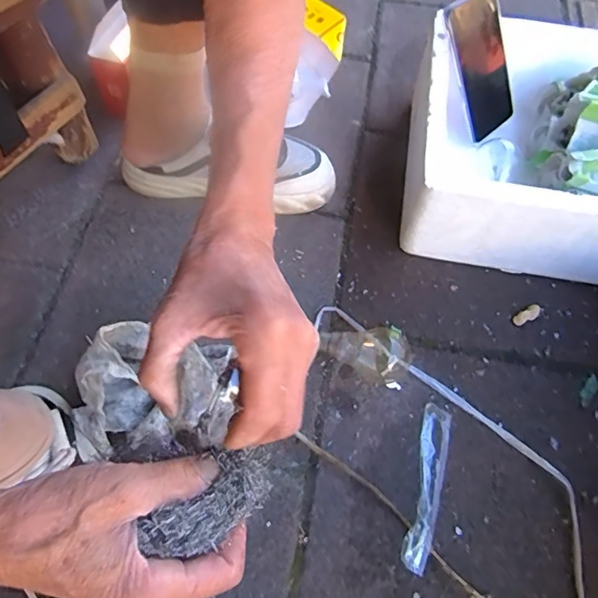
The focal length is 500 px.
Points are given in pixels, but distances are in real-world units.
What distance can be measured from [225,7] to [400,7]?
62.4 cm

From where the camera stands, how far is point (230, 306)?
0.25 m

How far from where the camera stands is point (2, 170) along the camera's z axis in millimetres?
497

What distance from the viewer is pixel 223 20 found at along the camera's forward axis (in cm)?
31.1

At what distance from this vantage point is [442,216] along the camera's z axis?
0.51m

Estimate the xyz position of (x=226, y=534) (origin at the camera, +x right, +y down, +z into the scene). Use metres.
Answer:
(-0.037, 0.119, 0.256)

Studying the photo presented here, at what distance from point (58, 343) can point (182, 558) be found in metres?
0.35

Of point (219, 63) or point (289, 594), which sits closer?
point (219, 63)

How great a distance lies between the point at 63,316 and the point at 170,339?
0.33 m

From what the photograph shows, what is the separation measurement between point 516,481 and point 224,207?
387 mm

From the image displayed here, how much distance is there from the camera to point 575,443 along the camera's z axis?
0.50 meters

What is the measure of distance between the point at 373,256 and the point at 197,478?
381mm

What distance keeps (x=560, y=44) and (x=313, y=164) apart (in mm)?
339

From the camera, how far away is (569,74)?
0.62 meters

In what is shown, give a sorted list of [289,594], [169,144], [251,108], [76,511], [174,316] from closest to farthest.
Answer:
[76,511] < [174,316] < [251,108] < [289,594] < [169,144]

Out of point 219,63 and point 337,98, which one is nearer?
point 219,63

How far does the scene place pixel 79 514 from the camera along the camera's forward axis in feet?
0.72

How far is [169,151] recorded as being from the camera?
55.9 cm

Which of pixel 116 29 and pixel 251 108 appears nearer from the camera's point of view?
pixel 251 108

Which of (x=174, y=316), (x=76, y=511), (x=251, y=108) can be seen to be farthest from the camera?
(x=251, y=108)

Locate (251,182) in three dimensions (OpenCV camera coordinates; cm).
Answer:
(-2.8, -6.9, 29.7)

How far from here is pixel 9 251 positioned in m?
0.57

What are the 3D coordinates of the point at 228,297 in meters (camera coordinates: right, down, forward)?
(-0.036, -0.001, 0.256)
